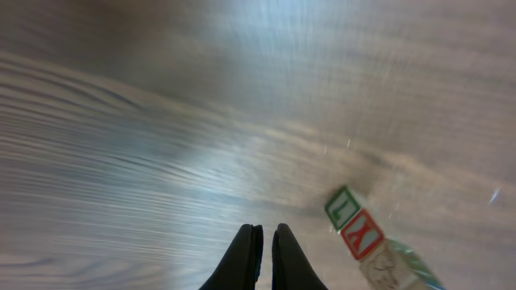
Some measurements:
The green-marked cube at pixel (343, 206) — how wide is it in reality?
~3 cm.
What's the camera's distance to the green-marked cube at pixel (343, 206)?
~23 cm.
